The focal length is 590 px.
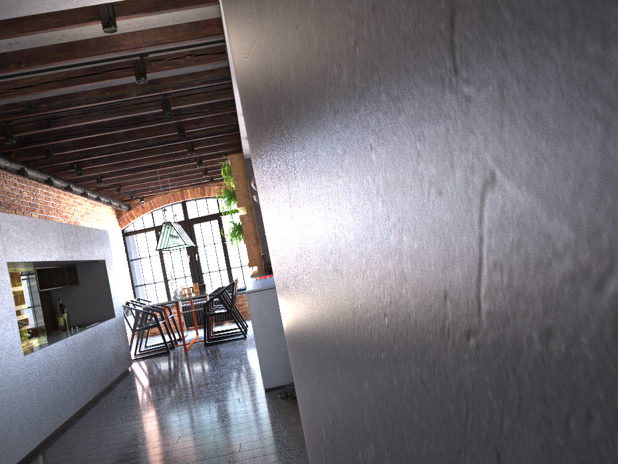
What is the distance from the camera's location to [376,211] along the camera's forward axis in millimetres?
230

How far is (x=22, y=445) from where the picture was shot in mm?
4060

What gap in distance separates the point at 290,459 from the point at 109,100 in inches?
129

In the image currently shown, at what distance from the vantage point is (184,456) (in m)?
3.55

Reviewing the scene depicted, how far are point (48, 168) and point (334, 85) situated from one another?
25.6 ft

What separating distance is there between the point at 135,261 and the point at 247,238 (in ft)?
16.0

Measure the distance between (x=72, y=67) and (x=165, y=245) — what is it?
4.47m

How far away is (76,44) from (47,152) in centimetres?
271

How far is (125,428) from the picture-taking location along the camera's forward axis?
4493mm

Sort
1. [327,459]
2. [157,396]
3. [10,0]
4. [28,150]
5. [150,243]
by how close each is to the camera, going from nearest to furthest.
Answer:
[327,459] → [10,0] → [157,396] → [28,150] → [150,243]

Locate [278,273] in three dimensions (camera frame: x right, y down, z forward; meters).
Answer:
(-0.10, 0.13, 1.85)

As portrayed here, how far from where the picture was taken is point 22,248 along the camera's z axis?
4.72 m

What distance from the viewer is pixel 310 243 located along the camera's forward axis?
53 centimetres

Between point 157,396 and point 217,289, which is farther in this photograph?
point 217,289

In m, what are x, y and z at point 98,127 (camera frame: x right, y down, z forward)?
(-2.11, -1.05, 5.88)

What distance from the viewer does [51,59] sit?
3.85m

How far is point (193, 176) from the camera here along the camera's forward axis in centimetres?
1004

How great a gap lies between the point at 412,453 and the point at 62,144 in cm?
676

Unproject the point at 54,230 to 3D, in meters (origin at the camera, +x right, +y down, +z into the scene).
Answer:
(-2.42, -0.02, 5.57)

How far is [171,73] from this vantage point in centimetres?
488

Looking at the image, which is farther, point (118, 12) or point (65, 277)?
point (65, 277)

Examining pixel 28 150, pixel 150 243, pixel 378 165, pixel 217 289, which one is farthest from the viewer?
pixel 150 243

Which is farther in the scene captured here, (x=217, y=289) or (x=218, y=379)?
(x=217, y=289)
